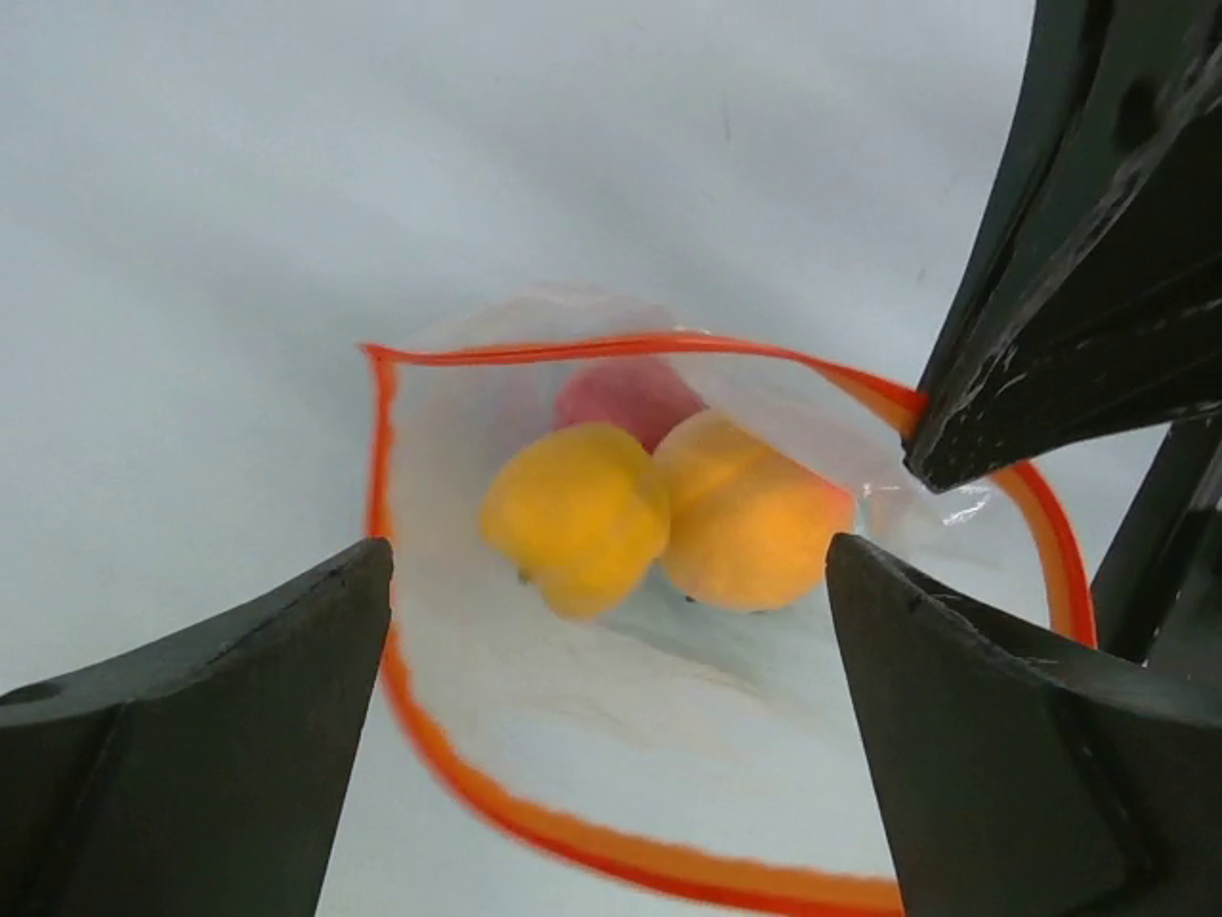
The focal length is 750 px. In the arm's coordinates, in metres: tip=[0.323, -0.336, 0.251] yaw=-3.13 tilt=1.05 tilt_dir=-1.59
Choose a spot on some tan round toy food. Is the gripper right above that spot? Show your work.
Tan round toy food: at (757, 520)
Going straight down, the gripper lands at: (597, 570)
Error right in the image ~ 0.057 m
Error up in the image ~ 0.017 m
Image right, in the arm's axes = (cos(yaw), sin(yaw)) = (cos(-3.13), sin(-3.13)) = (-1.000, -0.012)
Image up, in the arm's axes = (-sin(yaw), cos(yaw)) = (0.012, -1.000)
Move = error right * image right + error up * image up = 0.057 * (-1.000, -0.012) + 0.017 * (0.012, -1.000) = (-0.057, -0.018) m
New position = tip + move = (0.323, -0.336) + (-0.057, -0.018) = (0.266, -0.354) m
Length of the move = sqrt((-0.057)**2 + (-0.018)**2) = 0.060 m
Lined up (within 0.02 m)? 0.060 >= 0.02, so no
